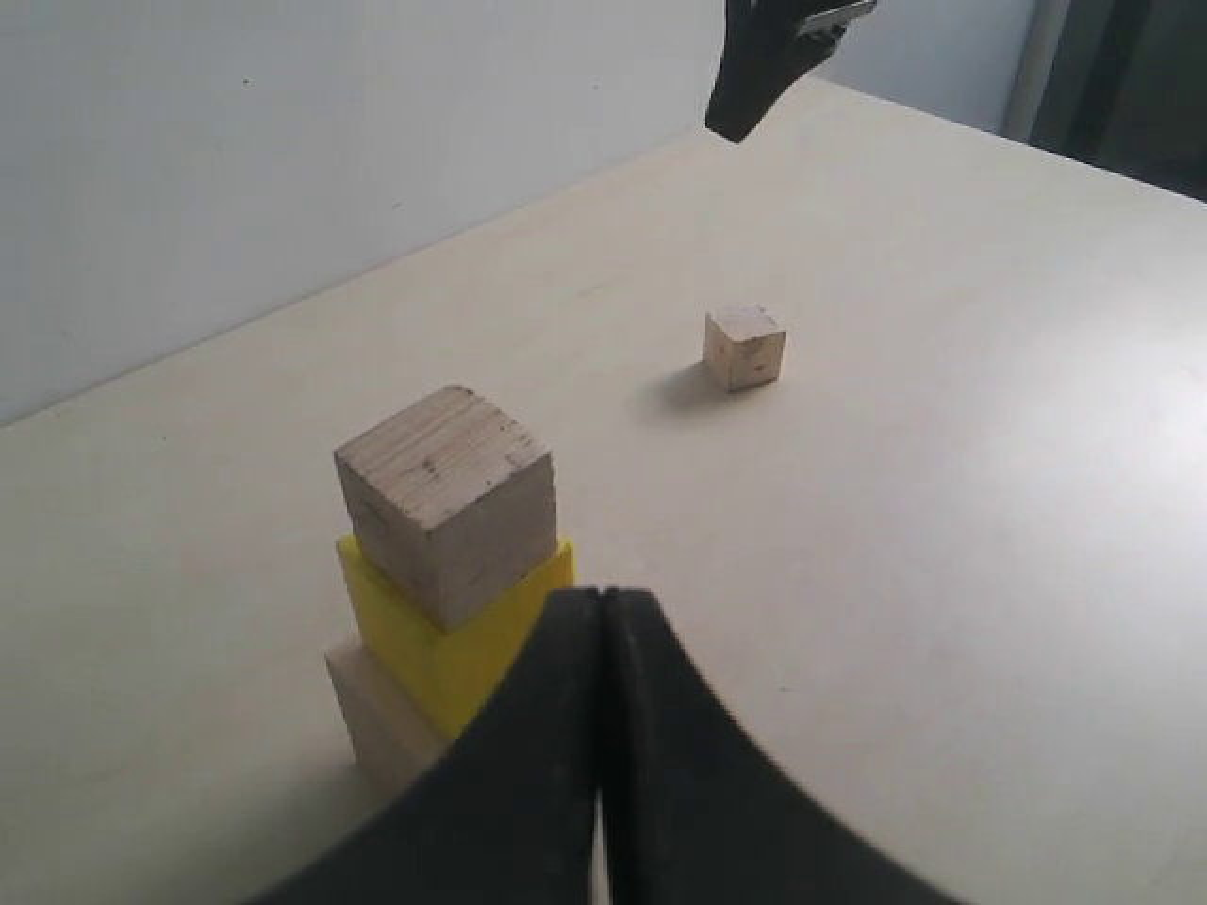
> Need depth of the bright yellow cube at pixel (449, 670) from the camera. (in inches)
Roughly 12.2 in.
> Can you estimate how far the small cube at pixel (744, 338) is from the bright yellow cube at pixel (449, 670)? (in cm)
Roughly 35.4 cm.
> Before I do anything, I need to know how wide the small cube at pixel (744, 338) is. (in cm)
Roughly 5.2 cm.
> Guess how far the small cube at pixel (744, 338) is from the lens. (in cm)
Roughly 60.5 cm.
